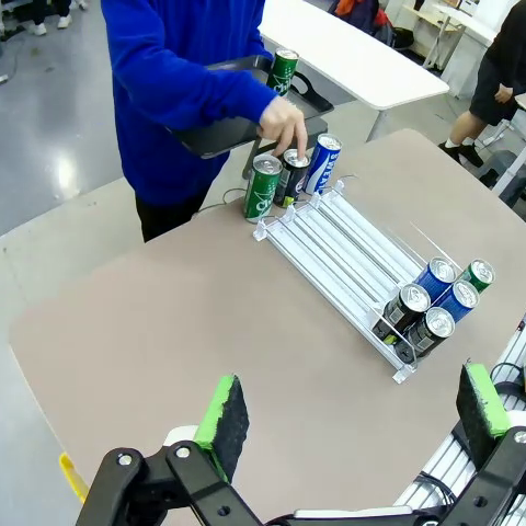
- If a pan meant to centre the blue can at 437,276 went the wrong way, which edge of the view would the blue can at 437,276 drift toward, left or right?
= right
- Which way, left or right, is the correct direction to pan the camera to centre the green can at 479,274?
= right
